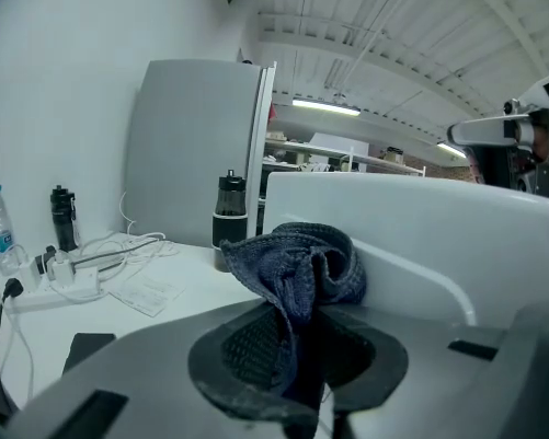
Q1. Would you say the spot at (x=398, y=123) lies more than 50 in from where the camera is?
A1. Yes.

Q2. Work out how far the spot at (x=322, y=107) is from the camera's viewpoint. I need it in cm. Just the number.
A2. 241.8

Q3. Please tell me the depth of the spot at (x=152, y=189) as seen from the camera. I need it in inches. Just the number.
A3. 22.6

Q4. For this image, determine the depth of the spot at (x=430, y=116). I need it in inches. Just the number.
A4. 82.7

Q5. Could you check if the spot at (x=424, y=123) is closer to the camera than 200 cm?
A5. No.

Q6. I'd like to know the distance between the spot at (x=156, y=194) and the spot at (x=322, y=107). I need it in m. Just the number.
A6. 2.874

